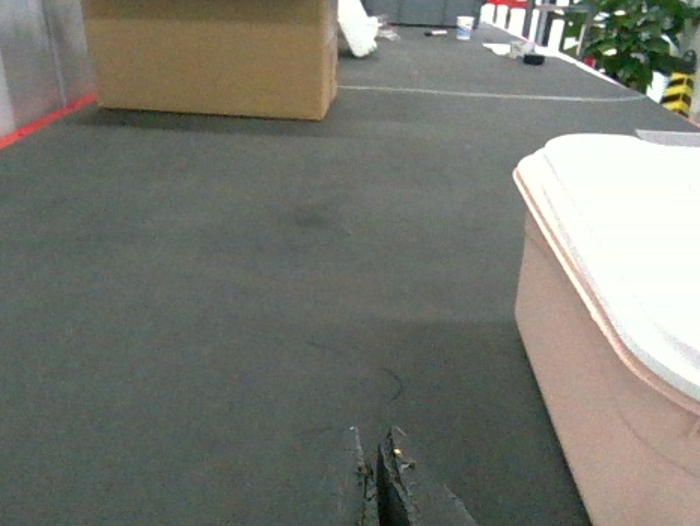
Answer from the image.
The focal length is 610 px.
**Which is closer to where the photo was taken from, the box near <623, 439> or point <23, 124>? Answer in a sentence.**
Of the box near <623, 439> and point <23, 124>, the shallower in depth is the box near <623, 439>.

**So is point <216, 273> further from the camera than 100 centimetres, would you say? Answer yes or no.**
no

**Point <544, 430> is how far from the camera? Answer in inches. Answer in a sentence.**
The camera is separated from point <544, 430> by 16.8 inches.

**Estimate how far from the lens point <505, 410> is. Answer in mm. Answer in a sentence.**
In camera coordinates, point <505, 410> has a depth of 443 millimetres.

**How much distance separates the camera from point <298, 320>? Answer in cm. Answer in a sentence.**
Point <298, 320> appears at a camera distance of 54.4 centimetres.

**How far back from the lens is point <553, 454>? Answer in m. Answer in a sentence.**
Relative to the camera, point <553, 454> sits at a depth of 0.404 metres.

